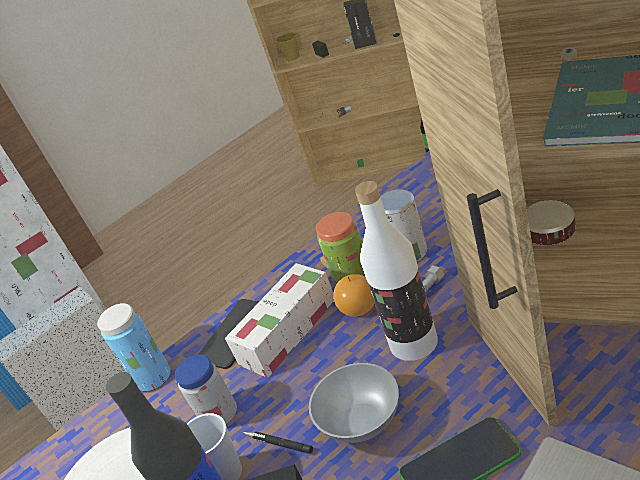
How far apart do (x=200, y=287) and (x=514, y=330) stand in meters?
2.204

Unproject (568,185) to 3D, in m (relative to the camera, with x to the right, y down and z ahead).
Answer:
(0.420, -0.092, 1.252)

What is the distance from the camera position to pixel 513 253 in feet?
2.661

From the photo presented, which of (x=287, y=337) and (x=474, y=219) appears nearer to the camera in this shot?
(x=474, y=219)

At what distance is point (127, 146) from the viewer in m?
3.541

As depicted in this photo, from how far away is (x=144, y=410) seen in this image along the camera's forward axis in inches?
32.98

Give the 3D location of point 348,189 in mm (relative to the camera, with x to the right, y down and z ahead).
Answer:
(125, -222, 3250)

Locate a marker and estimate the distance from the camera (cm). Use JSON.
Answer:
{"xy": [280, 441], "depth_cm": 106.3}

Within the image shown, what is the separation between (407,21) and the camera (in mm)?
822

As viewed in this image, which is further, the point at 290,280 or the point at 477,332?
the point at 290,280

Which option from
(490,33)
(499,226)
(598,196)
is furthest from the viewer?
(598,196)

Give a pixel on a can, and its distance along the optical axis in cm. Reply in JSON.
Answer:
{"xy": [550, 222], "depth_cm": 120.4}

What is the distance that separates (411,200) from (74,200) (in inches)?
101.40

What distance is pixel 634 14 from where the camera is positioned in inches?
40.53

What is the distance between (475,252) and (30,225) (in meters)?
1.993

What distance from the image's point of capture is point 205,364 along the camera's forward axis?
3.562ft

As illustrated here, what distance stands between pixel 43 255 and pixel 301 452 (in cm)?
184.2

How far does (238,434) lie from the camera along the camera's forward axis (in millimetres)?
1110

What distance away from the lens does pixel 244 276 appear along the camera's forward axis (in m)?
2.983
